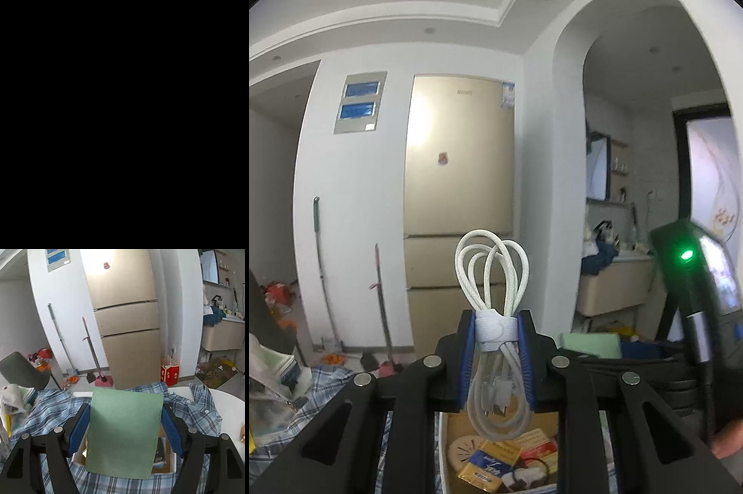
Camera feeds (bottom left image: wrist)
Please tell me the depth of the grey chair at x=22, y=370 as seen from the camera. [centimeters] roughly 77.5 centimeters
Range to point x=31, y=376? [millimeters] roughly 876 millimeters
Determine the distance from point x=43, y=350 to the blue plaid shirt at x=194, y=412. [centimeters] roughly 305.9 centimeters
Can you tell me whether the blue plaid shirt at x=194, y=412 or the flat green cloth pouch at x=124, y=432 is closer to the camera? the flat green cloth pouch
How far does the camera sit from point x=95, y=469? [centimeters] roughly 9.1 centimeters
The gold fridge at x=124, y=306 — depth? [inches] roughly 34.3 inches
